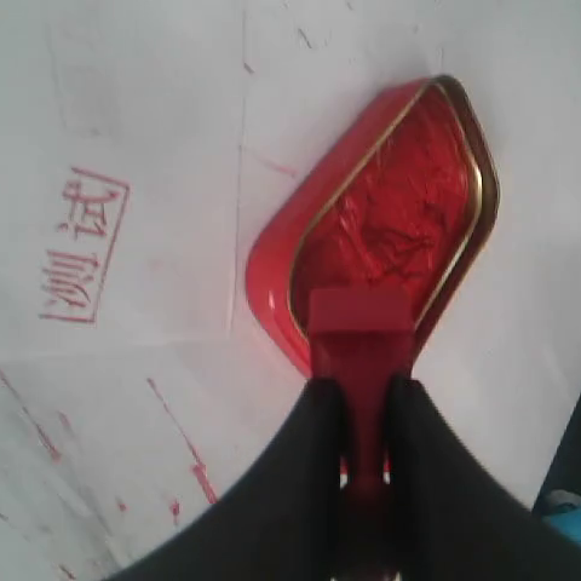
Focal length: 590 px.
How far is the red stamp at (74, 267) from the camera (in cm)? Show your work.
True size ≈ 3.9 cm
Edges: (61, 319), (100, 175)
Apparent size = √((100 - 61)² + (319 - 175)²) = 149 px
Depth = focal length × true size / apparent size = 590 × 3.9 / 149 = 15.4 cm
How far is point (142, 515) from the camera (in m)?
0.18
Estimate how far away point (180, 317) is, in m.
0.18
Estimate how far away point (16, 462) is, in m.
0.15
